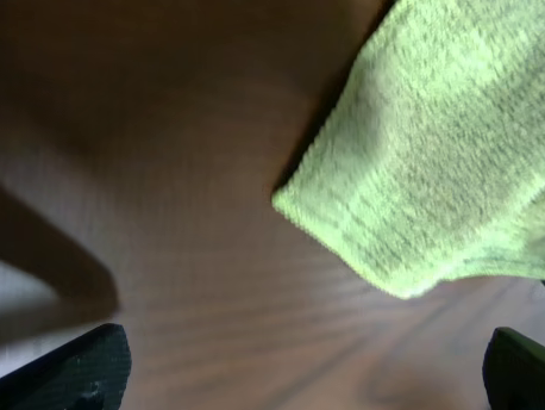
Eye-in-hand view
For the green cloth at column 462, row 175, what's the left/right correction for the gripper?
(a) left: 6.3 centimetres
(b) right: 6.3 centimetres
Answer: (b)
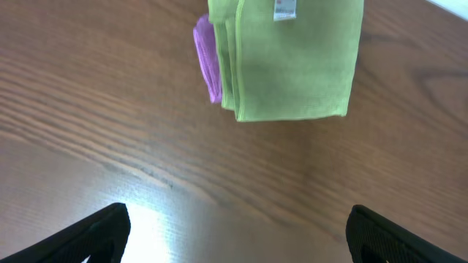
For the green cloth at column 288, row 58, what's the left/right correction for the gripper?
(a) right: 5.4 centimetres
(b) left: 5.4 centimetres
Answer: (a)
